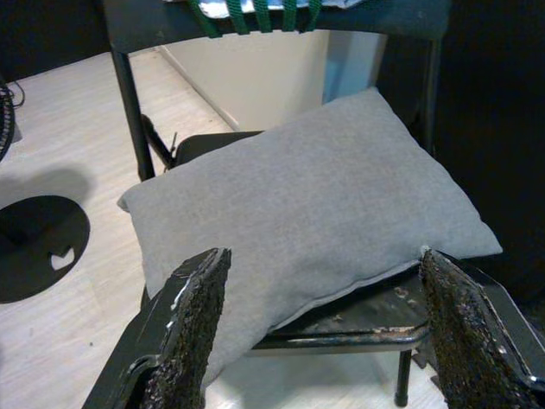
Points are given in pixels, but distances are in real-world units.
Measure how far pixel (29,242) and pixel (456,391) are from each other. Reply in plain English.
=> Looks like 108.8 cm.
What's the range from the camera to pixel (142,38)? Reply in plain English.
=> About 43.8 cm.
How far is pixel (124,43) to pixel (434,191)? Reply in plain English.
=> Approximately 41.1 cm.
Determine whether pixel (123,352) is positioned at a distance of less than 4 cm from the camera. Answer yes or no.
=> No
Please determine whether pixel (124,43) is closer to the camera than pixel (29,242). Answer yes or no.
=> Yes
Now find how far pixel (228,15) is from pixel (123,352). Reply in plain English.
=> They're about 41.2 cm apart.
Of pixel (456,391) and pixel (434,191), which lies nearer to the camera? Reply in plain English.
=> Should be pixel (456,391).
